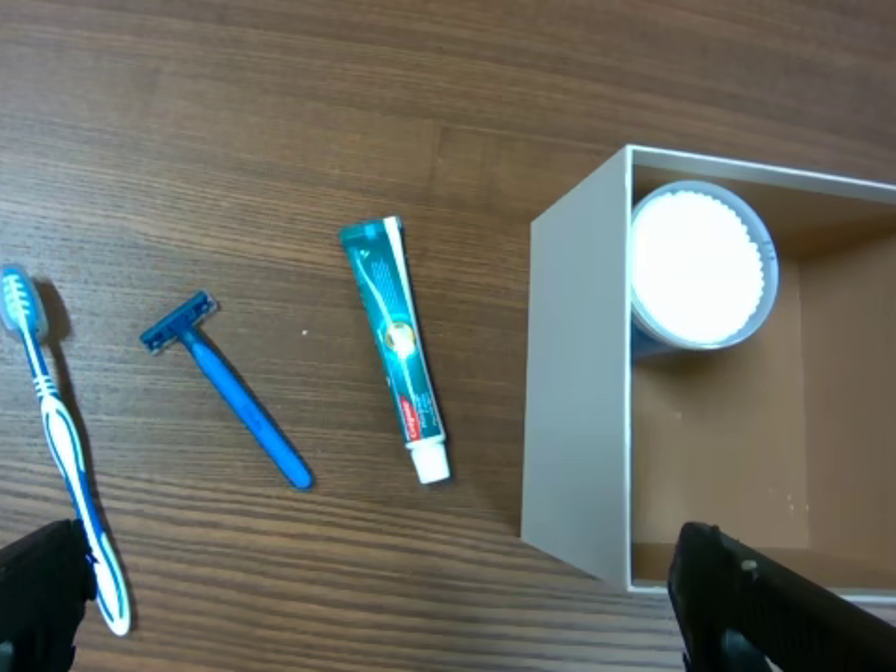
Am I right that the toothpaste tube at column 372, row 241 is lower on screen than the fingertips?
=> no
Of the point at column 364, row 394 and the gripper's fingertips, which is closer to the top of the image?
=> the point at column 364, row 394
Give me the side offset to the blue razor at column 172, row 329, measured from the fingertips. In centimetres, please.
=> left by 10.6
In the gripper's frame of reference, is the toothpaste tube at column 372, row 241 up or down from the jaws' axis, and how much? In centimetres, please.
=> down by 2.7
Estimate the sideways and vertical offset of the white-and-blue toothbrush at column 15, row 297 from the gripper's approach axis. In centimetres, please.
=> left by 17.4 and down by 3.6
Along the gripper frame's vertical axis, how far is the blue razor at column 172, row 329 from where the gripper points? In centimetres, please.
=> down by 5.9
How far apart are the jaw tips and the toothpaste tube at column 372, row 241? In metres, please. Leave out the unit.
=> 0.252
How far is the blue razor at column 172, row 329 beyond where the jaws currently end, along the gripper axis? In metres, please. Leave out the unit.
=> 0.207
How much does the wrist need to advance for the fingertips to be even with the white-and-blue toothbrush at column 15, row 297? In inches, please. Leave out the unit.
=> 7.6
